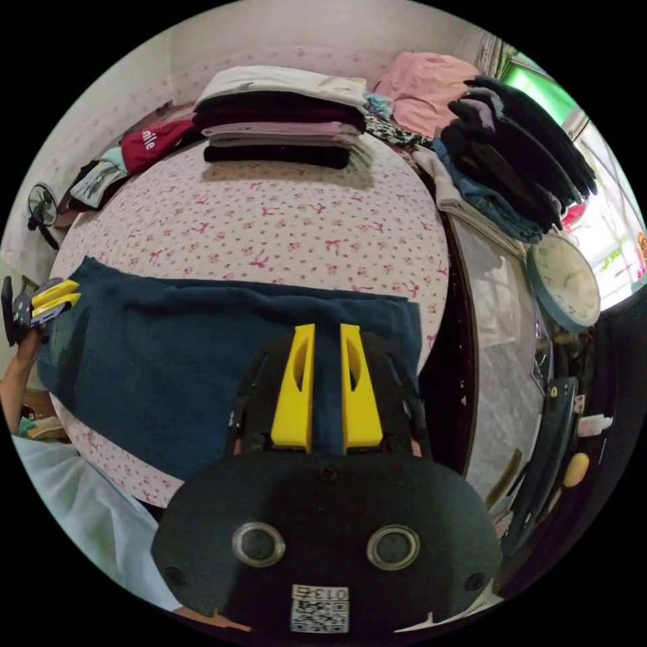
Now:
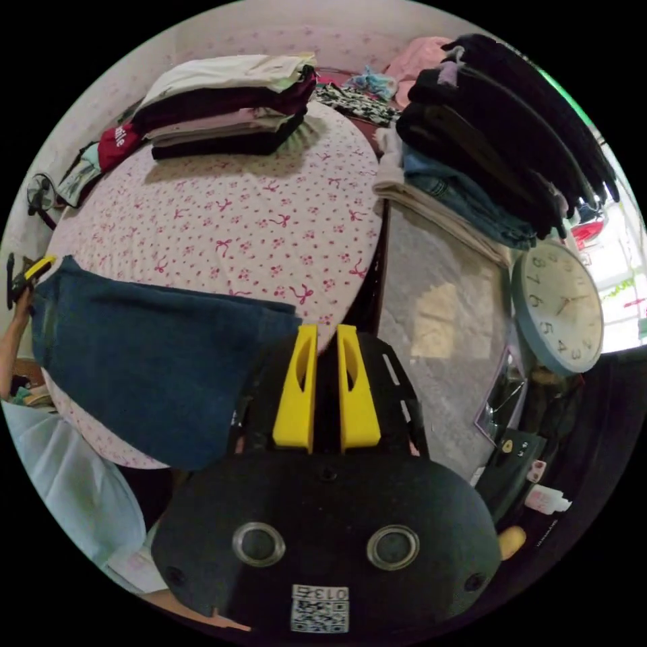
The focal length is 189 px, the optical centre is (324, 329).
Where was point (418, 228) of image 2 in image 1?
[470, 233]
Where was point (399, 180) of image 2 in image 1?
[459, 198]
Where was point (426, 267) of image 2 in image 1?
[482, 262]
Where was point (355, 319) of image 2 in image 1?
[450, 304]
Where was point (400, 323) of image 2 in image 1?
[481, 303]
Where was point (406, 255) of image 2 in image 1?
[470, 254]
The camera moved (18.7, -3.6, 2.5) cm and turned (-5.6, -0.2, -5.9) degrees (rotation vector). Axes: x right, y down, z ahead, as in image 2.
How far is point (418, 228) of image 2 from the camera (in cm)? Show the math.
Match in image 1: (470, 233)
Lens distortion: too large to triangulate
Depth by eye ~ 26.2 cm
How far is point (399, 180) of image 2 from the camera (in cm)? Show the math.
Match in image 1: (459, 198)
Lens distortion: too large to triangulate
Depth by eye ~ 22.1 cm
